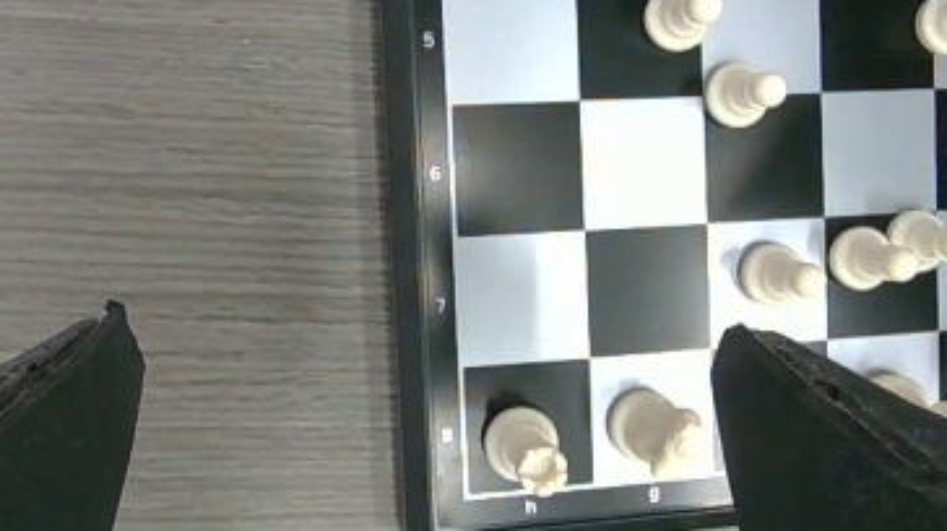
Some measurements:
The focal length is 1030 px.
Sliding the white pawn at (680, 11) straight sideways in the image until it meets the small cream-white plastic pawn at (519, 441), which direction would it travel: right or left?
left
To move the view from the small cream-white plastic pawn at (519, 441) over to the white pawn at (680, 11), should the frame pan right or left?
right
Should the operator aim the camera further right or left to frame the square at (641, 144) in the middle?
right
Sliding a ruler held flat across the picture from its bottom edge upward, which of the square or the white pawn at (680, 11) does the ruler reach first?
the square
If the image were mirrored left to right before planning, on which side, left or right, would the square appear?
left
